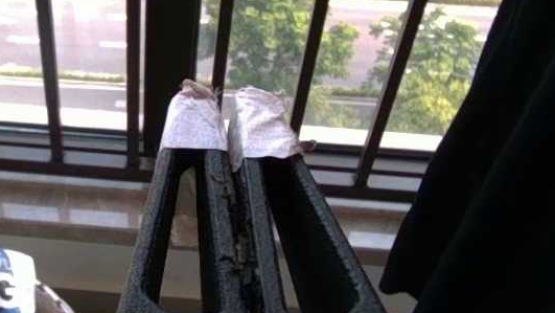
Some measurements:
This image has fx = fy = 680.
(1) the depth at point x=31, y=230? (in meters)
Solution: I'd estimate 1.087 m.
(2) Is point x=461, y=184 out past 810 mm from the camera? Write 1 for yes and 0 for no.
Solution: 0
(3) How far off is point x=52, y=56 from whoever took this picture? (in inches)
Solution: Roughly 37.1 in.
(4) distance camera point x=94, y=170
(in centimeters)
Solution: Roughly 110.3 cm from the viewpoint.
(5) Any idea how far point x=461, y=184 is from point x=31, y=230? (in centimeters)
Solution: It's about 74.8 cm.
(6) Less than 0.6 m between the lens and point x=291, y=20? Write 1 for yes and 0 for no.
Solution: 0
